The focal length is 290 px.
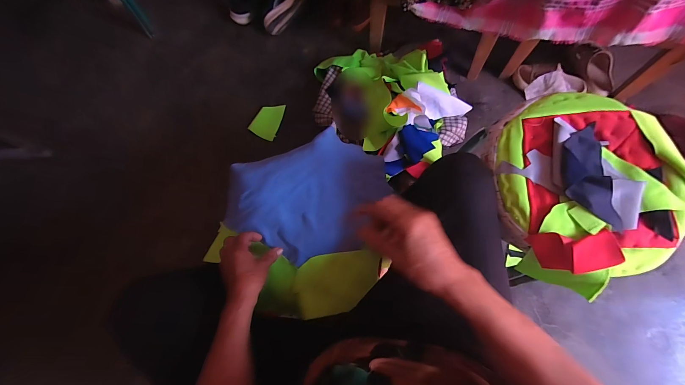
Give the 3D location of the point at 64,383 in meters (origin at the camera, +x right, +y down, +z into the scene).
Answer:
(-0.854, 0.588, 0.885)

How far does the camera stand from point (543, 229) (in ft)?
1.36

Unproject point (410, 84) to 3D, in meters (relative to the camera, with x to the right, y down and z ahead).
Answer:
(0.207, -0.331, 0.884)

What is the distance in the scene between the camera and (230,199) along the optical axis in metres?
0.61

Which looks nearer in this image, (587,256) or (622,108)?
(587,256)

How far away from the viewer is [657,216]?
0.41 m

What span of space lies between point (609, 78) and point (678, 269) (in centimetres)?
61.1

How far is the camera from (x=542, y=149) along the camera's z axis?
453 mm

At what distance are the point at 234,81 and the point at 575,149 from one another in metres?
0.98

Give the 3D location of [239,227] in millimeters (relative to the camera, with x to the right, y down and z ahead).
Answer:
(-203, 70, 570)

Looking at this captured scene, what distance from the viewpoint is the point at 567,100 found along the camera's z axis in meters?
0.48

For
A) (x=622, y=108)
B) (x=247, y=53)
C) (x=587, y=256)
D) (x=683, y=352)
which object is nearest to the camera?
(x=587, y=256)

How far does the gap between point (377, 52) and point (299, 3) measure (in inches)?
14.40

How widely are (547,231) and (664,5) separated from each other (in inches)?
21.04

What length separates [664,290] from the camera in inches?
30.98

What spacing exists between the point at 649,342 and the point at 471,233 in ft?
2.55

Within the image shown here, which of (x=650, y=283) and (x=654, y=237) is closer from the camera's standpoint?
(x=654, y=237)

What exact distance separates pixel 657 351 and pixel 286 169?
1055 mm

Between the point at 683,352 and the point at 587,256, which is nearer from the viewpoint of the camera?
the point at 587,256

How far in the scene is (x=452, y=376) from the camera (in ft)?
1.09

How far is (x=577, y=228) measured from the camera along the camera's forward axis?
41.3cm

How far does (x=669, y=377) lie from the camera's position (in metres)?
0.73

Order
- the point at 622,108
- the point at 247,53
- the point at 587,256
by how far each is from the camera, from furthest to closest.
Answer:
the point at 247,53
the point at 622,108
the point at 587,256
